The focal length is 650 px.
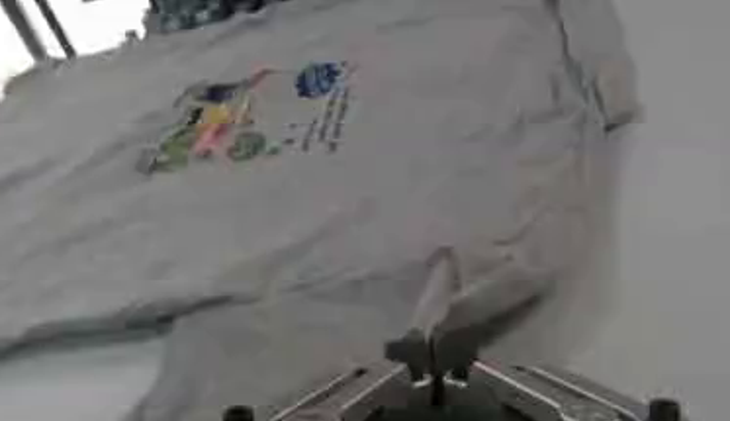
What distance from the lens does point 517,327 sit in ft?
0.836

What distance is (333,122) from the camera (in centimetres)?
43.7

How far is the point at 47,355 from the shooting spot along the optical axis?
1.091 feet

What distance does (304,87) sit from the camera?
0.495 metres

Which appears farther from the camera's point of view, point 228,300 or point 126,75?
point 126,75

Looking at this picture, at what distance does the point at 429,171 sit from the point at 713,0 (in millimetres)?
248

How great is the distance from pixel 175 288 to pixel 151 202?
106 millimetres

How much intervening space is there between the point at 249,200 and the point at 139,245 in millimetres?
67

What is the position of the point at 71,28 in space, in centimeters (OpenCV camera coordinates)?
(-99.9, -62.1, 229.0)

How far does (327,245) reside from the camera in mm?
329

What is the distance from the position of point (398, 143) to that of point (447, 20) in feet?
0.586

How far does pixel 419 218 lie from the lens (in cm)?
32.5

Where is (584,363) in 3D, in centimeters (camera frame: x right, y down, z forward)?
(8.0, 5.6, 23.2)

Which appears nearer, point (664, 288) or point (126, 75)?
point (664, 288)

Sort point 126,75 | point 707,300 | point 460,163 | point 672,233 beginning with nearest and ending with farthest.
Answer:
point 707,300 < point 672,233 < point 460,163 < point 126,75

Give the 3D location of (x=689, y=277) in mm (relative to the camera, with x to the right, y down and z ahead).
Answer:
(130, 27, 249)

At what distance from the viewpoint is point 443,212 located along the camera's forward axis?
32.2cm

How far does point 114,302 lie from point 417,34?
307 millimetres

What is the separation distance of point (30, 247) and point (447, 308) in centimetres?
29.0

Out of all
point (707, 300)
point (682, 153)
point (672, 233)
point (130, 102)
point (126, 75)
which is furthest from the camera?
point (126, 75)

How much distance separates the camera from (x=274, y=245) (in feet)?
1.124

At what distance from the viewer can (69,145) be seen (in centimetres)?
53.7

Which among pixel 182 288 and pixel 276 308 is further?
pixel 182 288
